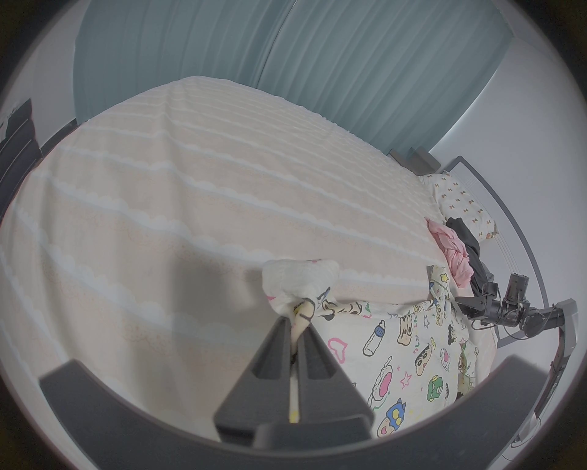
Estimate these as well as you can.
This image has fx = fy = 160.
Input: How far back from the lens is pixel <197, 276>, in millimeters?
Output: 118 millimeters
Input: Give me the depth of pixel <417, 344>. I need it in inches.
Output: 6.3 inches
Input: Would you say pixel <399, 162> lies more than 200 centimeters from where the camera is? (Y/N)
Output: N
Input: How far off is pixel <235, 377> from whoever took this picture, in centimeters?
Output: 8.7 centimeters
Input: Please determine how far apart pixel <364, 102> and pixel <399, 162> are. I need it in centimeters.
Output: 62.2 centimeters
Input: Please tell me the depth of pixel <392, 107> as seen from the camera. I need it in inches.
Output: 33.7 inches
